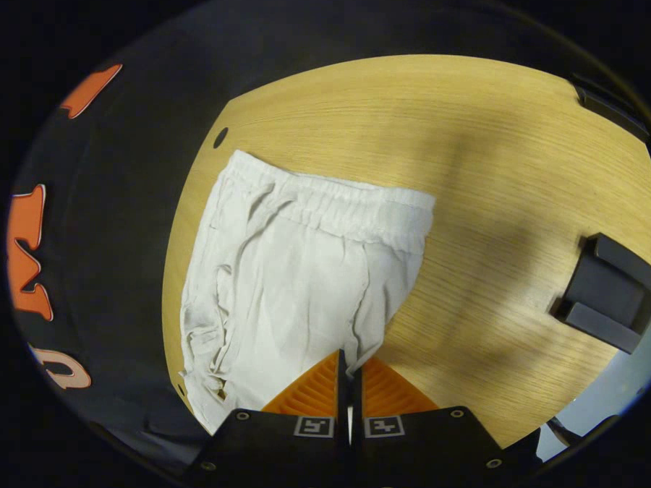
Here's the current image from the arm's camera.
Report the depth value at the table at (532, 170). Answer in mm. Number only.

99

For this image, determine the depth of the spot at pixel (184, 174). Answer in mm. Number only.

502

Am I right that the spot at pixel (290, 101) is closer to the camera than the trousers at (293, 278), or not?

nope

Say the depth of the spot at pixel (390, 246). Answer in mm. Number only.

153

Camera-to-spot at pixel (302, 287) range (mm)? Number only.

188

